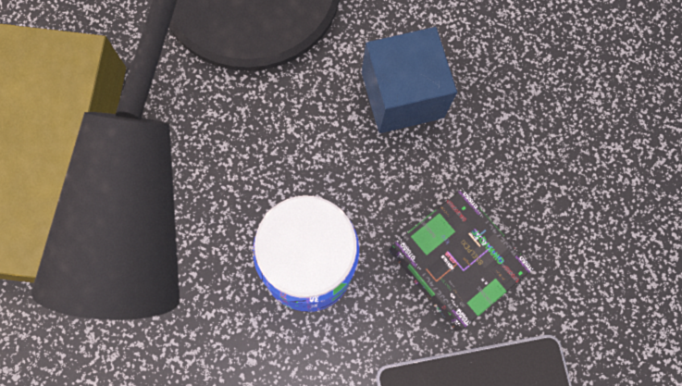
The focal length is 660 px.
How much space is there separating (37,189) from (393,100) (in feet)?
0.888

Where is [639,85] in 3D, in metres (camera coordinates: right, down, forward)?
(0.259, -0.093, 0.580)

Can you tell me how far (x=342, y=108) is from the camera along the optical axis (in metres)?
0.566

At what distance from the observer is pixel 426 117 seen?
1.803 feet

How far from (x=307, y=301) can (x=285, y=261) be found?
0.033 m

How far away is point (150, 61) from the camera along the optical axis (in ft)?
1.086

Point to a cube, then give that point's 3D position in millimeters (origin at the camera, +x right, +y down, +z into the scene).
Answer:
(407, 80), at (51, -87, 512)

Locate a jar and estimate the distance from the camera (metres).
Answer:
(306, 253), 0.427 metres

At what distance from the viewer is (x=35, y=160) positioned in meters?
0.485

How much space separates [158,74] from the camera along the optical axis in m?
0.568

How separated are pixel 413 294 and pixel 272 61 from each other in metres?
0.225

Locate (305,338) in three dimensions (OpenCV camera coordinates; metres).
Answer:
(-0.027, 0.113, 0.518)

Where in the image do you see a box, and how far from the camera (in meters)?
[460,260], 0.507 meters

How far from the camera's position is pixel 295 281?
16.64 inches

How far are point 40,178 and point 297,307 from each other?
0.210m

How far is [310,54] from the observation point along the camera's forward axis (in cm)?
57.7

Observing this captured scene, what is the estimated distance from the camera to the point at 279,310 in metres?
0.522
